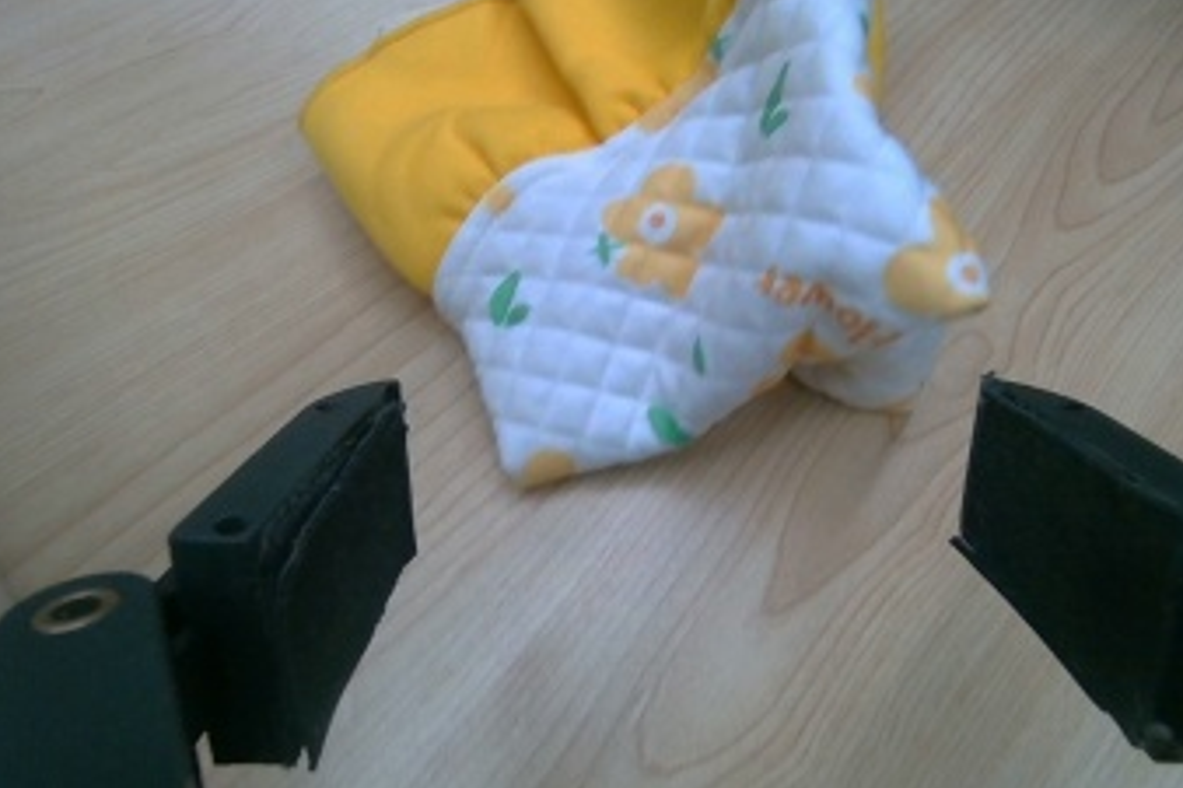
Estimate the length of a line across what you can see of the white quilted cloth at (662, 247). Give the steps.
Actual size ≈ 10.9 cm
Endpoints: (453, 325), (906, 158)
Size in the image = √((906 - 453)² + (325 - 158)²) = 483 px
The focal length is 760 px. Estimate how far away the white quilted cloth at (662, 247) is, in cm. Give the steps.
Distance = focal length · actual size / size in the image = 760 · 10.9 / 483 = 17.2 cm
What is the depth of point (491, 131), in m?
0.19
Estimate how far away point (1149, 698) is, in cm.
7.0
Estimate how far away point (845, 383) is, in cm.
18.8
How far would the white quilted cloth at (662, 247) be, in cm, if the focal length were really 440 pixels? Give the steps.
Distance = focal length · actual size / size in the image = 440 · 10.9 / 483 = 9.9 cm
